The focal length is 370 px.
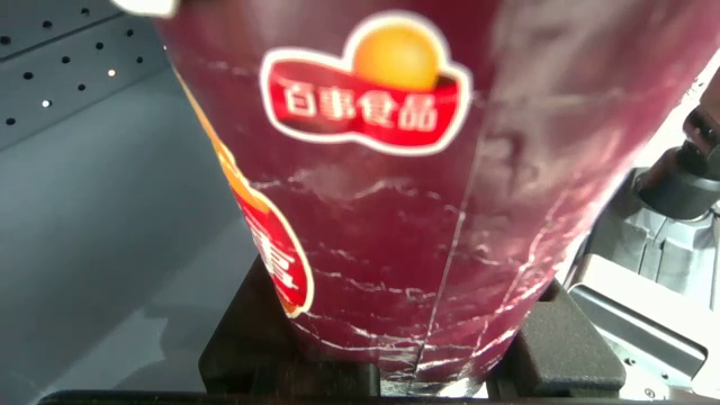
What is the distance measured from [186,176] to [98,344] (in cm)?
11.3

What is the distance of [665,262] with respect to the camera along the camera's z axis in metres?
0.44

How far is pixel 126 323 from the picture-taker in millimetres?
189

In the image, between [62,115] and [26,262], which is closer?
[26,262]

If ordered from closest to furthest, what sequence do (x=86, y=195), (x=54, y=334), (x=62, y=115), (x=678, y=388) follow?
(x=54, y=334) < (x=86, y=195) < (x=62, y=115) < (x=678, y=388)

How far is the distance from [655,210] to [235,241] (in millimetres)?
529

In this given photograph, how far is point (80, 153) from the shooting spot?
0.810ft

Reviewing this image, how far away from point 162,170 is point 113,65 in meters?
0.13

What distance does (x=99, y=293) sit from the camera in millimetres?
193

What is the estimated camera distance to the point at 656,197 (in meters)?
0.47

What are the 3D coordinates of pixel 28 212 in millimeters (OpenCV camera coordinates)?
(-190, 2, 209)

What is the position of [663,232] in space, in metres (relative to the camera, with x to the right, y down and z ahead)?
(0.387, 0.031, 0.462)

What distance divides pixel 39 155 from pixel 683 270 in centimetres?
63.5

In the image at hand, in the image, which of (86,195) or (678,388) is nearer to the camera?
(86,195)

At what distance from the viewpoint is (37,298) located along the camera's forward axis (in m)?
0.18

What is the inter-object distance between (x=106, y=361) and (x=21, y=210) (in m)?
0.11

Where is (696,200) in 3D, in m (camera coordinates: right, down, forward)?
(0.414, -0.008, 0.445)

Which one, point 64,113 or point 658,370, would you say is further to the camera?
point 658,370

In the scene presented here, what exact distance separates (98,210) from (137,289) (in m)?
0.06

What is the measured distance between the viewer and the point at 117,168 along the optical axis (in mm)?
241

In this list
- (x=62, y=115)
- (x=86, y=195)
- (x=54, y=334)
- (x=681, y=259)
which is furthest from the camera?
(x=681, y=259)

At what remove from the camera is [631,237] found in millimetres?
461

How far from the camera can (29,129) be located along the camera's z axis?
27.5cm
